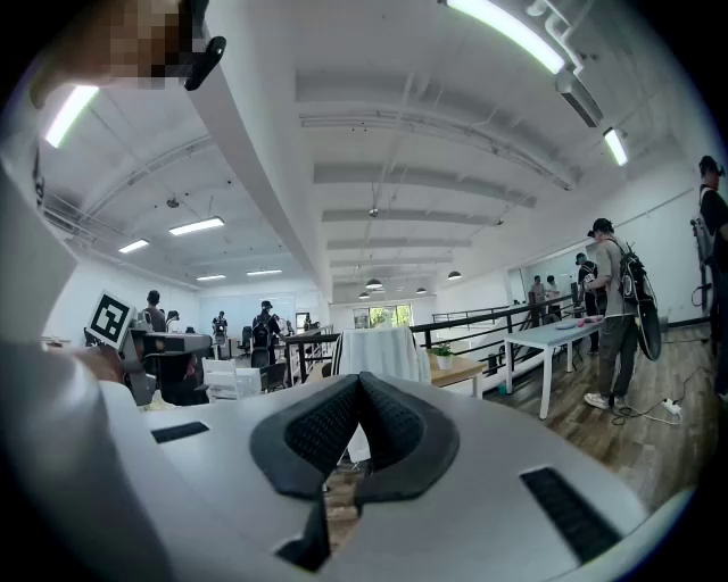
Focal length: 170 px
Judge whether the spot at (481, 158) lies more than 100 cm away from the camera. Yep
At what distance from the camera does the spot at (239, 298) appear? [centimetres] About 546.0 cm
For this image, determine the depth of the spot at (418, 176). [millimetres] About 2815 mm
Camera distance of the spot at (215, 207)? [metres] About 2.795 m
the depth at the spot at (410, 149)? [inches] About 88.2 in
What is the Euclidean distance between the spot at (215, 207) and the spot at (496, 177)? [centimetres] About 594.2 cm
